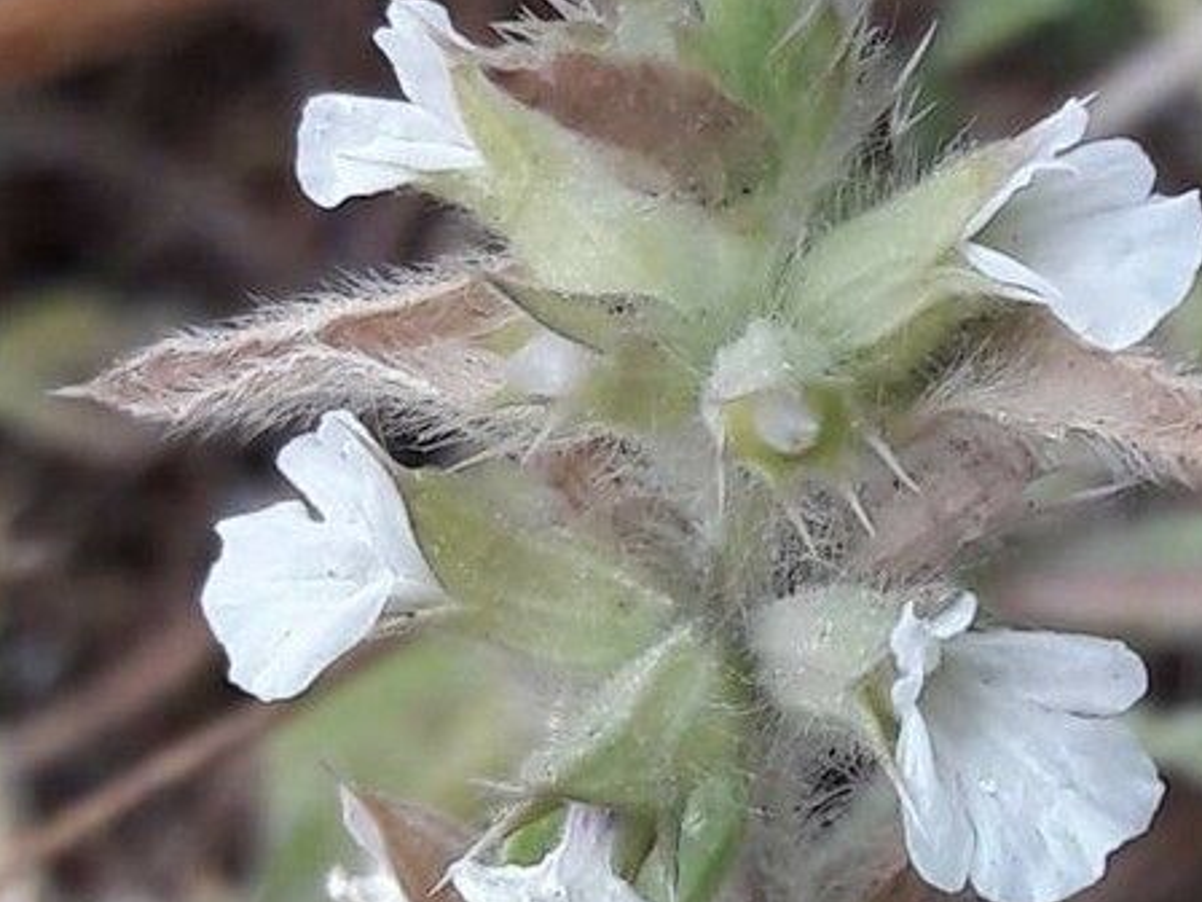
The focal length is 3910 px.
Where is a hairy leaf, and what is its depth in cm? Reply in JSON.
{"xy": [325, 358], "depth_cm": 12.7}
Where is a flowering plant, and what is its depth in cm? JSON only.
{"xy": [709, 543], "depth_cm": 13.1}
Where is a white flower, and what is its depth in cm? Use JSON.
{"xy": [1015, 755], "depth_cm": 12.3}
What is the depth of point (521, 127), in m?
0.125
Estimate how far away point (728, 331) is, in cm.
12.7
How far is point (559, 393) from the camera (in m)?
0.126
